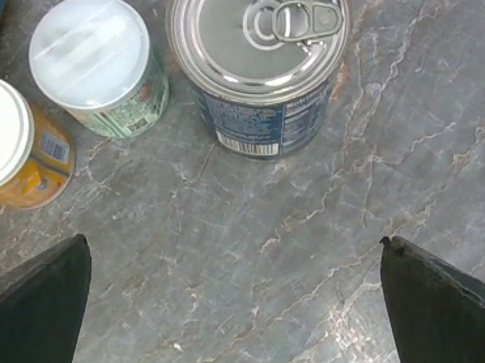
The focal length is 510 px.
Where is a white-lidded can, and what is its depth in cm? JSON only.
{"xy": [96, 64], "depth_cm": 27.7}
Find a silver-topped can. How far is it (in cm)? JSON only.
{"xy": [260, 9], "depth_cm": 23.5}
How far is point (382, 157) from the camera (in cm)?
32.9
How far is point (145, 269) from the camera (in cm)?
32.6
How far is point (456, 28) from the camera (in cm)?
34.1
